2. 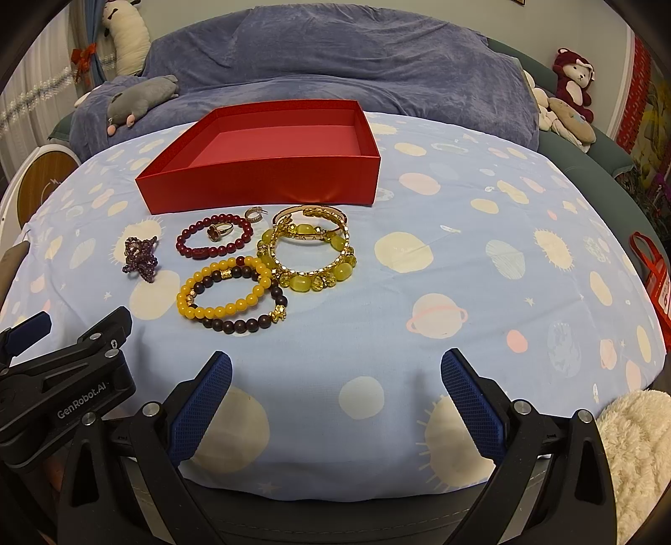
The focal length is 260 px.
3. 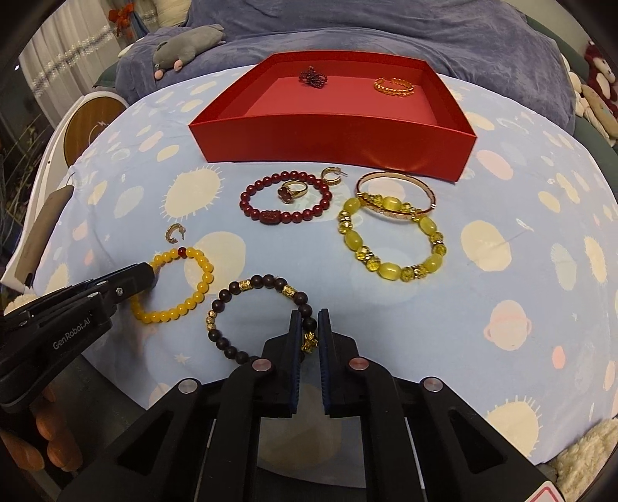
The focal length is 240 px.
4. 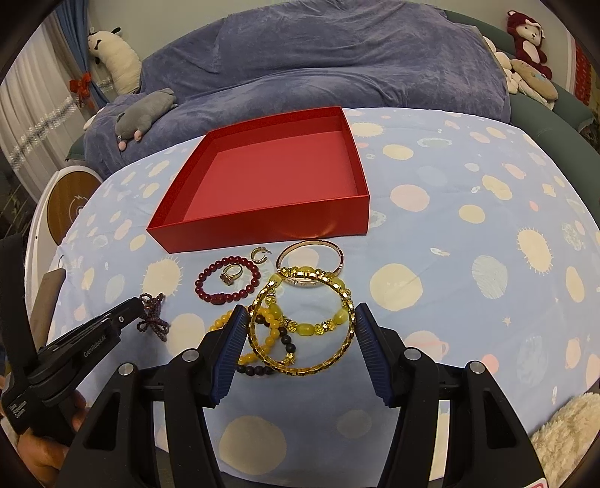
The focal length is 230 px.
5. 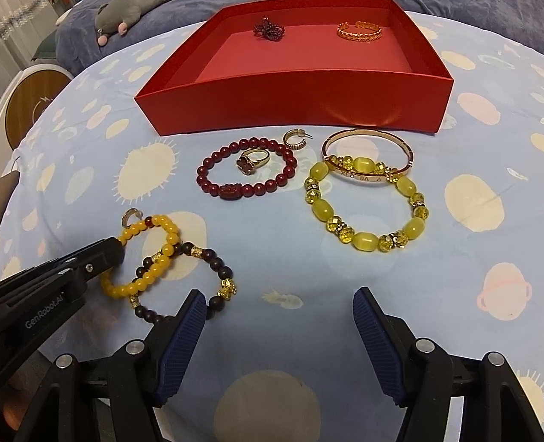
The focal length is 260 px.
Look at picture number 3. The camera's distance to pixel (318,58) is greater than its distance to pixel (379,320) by 0.142 metres.
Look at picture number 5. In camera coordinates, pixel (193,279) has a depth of 0.148 metres.
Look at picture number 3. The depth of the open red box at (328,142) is 0.170 metres.
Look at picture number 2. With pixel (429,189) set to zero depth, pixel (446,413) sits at -0.138 metres.
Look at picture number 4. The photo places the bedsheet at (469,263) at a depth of 0.180 metres.
